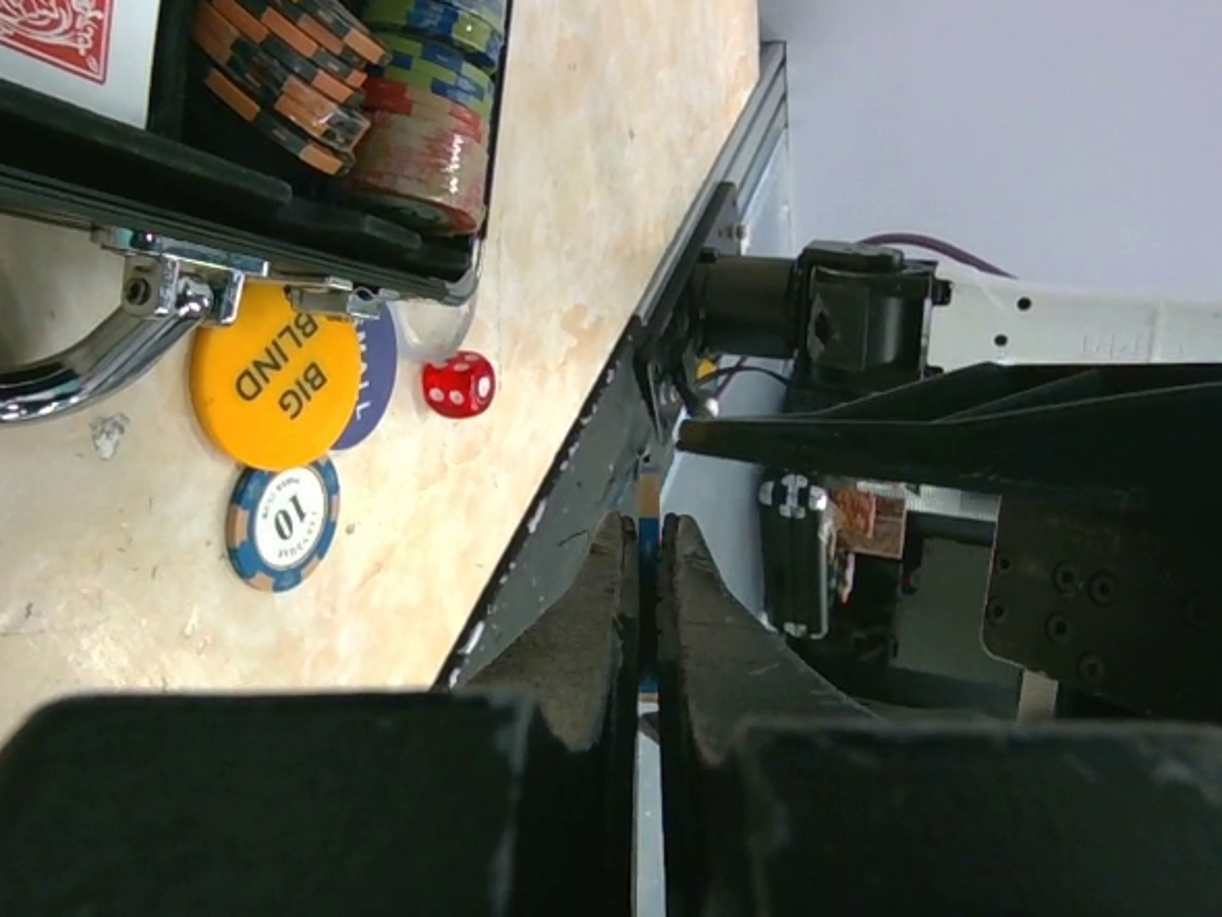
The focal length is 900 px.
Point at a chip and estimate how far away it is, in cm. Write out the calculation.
Pixel: (285, 503)
Edge pixels: (283, 471), (283, 590)
Apparent size = 590 - 471 = 119 px
Real size ≈ 3.1 cm
Depth = focal length * real size / apparent size = 900 * 3.1 / 119 = 23.4 cm
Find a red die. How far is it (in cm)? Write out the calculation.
Pixel: (457, 378)
Edge pixels: (425, 400), (493, 373)
Apparent size = sqrt((493 - 425)^2 + (400 - 373)^2) = 73 px
Real size ≈ 2.3 cm
Depth = focal length * real size / apparent size = 900 * 2.3 / 73 = 28.4 cm
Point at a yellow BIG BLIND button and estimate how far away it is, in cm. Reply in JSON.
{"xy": [272, 362], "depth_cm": 21.4}
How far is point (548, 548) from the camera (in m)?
0.404
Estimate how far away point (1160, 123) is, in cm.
69.8
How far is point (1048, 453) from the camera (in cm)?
12.9
